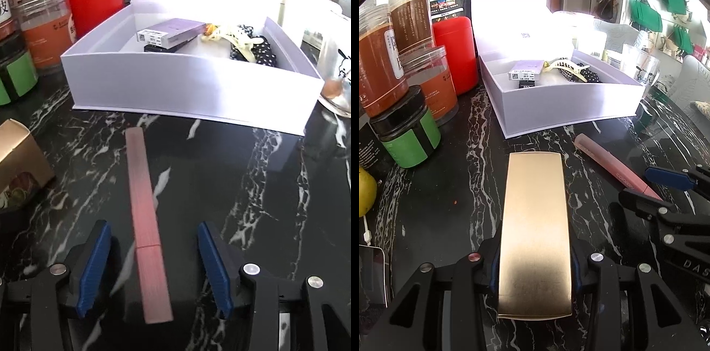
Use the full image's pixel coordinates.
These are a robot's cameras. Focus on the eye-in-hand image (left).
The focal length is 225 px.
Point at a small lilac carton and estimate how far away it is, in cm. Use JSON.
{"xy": [171, 30], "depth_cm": 23.5}
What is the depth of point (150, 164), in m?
0.159
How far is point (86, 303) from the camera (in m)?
0.068
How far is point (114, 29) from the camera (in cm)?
25.1
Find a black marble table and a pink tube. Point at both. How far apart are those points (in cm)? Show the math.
Black marble table: at (324, 209), depth ≈ 12.6 cm
Pink tube: at (147, 224), depth ≈ 13.1 cm
Difference across the image ≈ 12.6 cm
Depth difference = 13.1 − 12.6 = 0.5 cm
Distance = √(difference across the image² + depth difference²) = √(12.6² + 0.5²) = 12.6 cm
